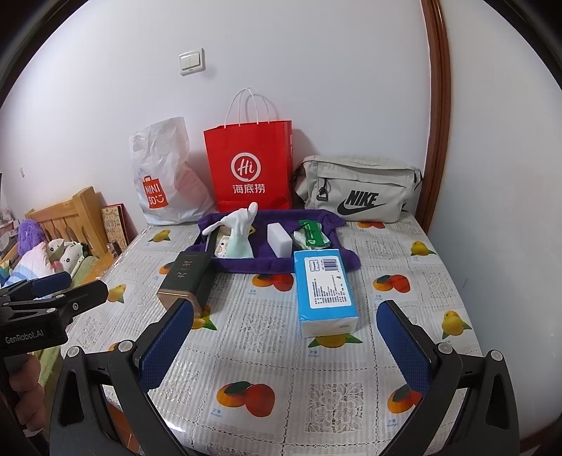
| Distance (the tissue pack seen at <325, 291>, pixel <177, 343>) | 276mm. |
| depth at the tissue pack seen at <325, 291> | 331mm. |
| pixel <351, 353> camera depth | 293mm. |
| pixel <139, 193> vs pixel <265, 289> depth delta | 158mm. |
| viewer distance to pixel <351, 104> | 550mm. |
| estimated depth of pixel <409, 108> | 526mm. |
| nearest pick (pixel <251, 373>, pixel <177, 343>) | Pixel <177, 343>. |
